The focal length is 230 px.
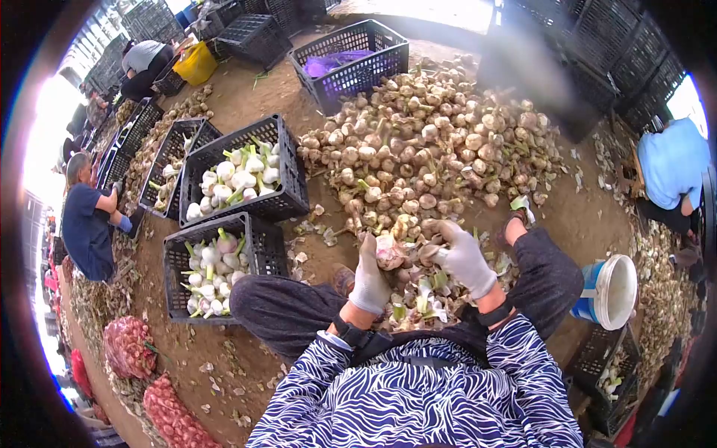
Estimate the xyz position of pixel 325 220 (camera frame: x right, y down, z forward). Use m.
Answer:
(-0.152, -0.009, 0.781)

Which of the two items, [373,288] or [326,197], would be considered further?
[326,197]

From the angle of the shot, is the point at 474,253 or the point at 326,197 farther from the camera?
the point at 326,197

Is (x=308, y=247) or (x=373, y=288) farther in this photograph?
(x=308, y=247)

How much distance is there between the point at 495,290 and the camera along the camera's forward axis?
1.008 feet

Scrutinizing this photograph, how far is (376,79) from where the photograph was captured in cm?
82.3

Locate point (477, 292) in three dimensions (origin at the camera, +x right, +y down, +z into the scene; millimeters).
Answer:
(168, 108, 315)

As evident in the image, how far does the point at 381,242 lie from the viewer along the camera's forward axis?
14.53 inches

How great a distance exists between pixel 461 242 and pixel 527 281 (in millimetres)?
223

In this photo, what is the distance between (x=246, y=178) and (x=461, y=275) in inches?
24.44

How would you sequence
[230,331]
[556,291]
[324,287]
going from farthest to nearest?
[230,331]
[324,287]
[556,291]

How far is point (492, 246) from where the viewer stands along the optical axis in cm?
72.4

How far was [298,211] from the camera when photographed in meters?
0.760

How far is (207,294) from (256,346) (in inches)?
10.76

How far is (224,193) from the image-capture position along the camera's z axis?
0.606m

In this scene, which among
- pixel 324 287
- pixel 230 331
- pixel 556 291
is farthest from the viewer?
pixel 230 331

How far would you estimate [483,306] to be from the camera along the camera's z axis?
319 mm

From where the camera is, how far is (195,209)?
1.966ft

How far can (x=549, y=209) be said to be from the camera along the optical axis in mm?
747

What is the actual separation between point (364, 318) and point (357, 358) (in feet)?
0.274

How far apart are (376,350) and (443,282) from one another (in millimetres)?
394

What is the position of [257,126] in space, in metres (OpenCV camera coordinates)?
(-0.374, -0.321, 0.645)

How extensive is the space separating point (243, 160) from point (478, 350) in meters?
0.834
